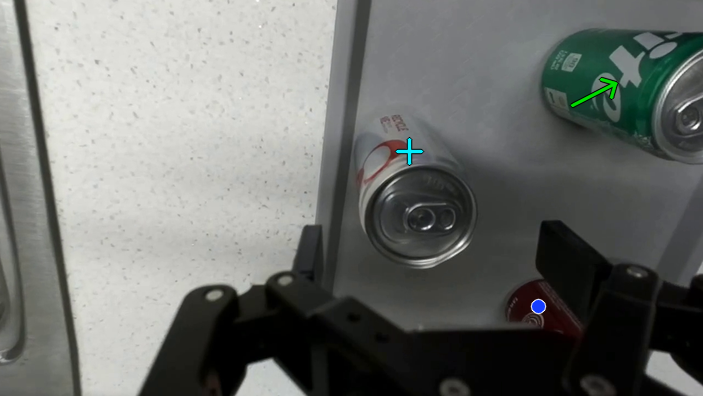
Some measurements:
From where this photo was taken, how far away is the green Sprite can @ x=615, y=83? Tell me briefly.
Around 0.194 meters.
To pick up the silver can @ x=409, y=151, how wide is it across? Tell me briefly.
Looks like 0.051 meters.
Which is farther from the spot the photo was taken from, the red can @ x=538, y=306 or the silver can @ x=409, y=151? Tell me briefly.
Probably the red can.
